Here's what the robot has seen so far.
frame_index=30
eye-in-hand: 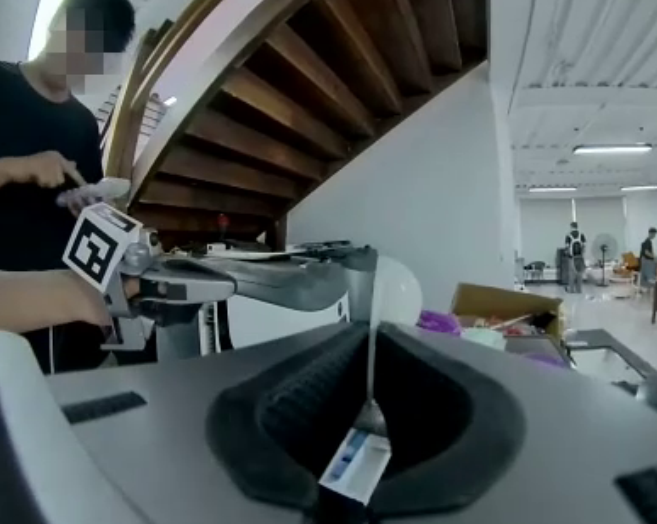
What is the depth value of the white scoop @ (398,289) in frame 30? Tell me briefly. It's about 0.5 feet away.
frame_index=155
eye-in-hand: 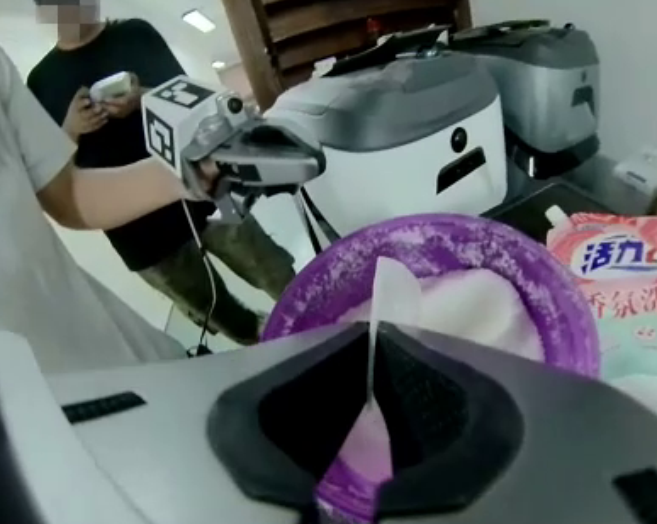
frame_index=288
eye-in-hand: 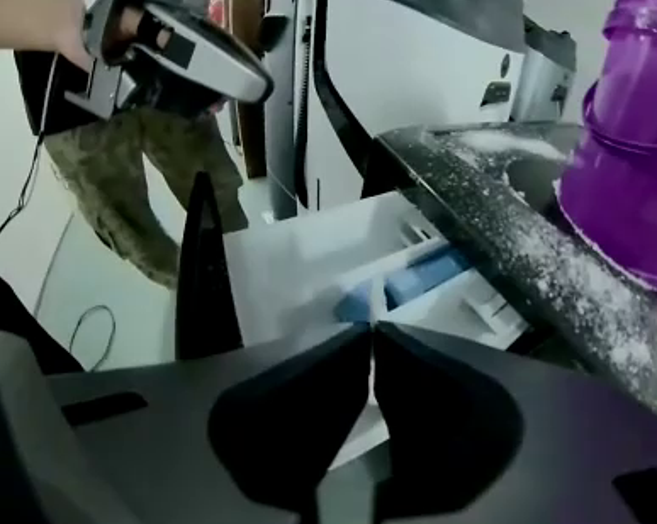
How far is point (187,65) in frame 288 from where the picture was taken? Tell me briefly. 0.4 feet or so.
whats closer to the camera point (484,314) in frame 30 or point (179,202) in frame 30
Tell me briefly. point (484,314) in frame 30
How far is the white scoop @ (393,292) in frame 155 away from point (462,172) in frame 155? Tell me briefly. It's about 1.5 feet.
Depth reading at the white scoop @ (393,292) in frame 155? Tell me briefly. The depth is 0.4 feet.
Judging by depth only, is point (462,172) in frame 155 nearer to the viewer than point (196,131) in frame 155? No.
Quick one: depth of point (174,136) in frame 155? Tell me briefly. Roughly 0.7 feet.
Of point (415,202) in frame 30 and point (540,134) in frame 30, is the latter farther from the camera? Yes.
